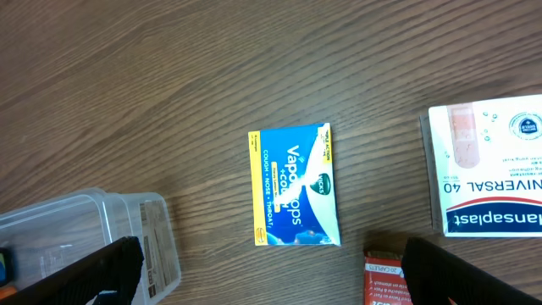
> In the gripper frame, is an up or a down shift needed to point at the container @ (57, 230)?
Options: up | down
down
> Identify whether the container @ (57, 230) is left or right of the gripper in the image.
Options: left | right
left
